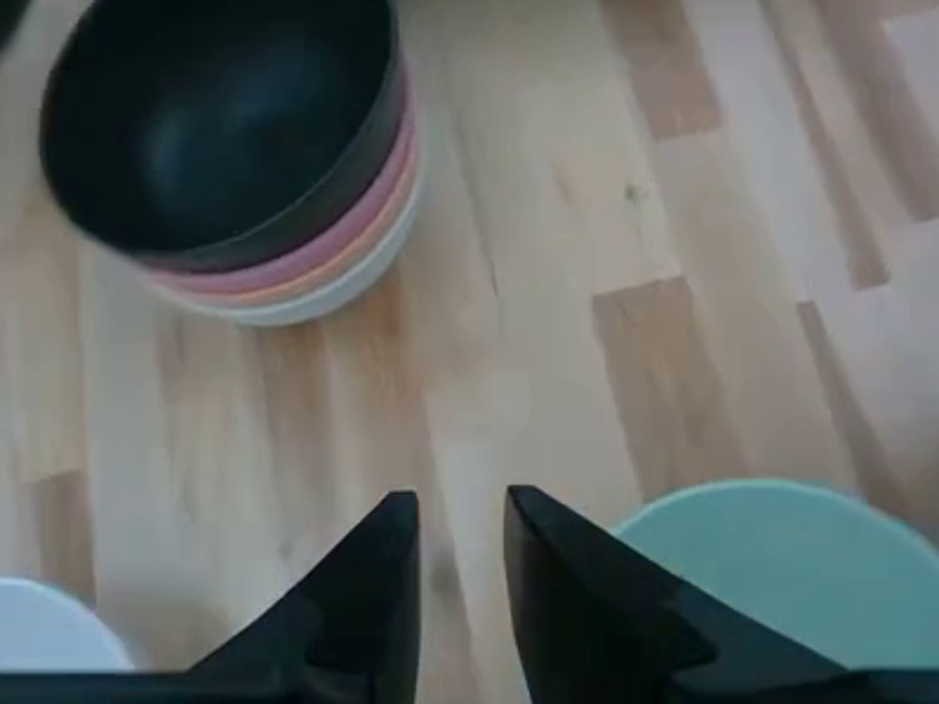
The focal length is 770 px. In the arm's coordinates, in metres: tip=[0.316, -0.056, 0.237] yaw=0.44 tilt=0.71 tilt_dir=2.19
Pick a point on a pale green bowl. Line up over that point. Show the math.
Pale green bowl: at (789, 549)
Going straight down, the gripper lands at: (498, 617)
Offset right in the picture ≈ 0.106 m
Offset up in the picture ≈ 0.020 m
Picture right, in the arm's axes = (cos(yaw), sin(yaw)) = (cos(0.44), sin(0.44)) = (0.905, 0.426)
Picture up, in the arm's axes = (-sin(yaw), cos(yaw)) = (-0.426, 0.905)
Move = offset right × picture right + offset up × picture up = 0.106 × (0.905, 0.426) + 0.020 × (-0.426, 0.905) = (0.087, 0.063) m
Goal = tip + move = (0.316, -0.056) + (0.087, 0.063) = (0.403, 0.007) m
Length of the move = √(0.087² + 0.063²) = 0.107 m
Lined up to begin with (within 0.02 m)? 0.107 ≥ 0.02, so no
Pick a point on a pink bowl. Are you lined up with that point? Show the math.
Pink bowl: at (297, 262)
Going straight down, the gripper lands at: (498, 617)
Offset right in the picture ≈ -0.067 m
Offset up in the picture ≈ 0.125 m
Picture right, in the arm's axes = (cos(yaw), sin(yaw)) = (cos(0.44), sin(0.44)) = (0.905, 0.426)
Picture up, in the arm's axes = (-sin(yaw), cos(yaw)) = (-0.426, 0.905)
Move = offset right × picture right + offset up × picture up = -0.067 × (0.905, 0.426) + 0.125 × (-0.426, 0.905) = (-0.114, 0.085) m
Goal = tip + move = (0.316, -0.056) + (-0.114, 0.085) = (0.202, 0.029) m
Length of the move = √((-0.114)² + 0.085²) = 0.142 m
Lined up (within 0.02 m)? 0.142 ≥ 0.02, so no
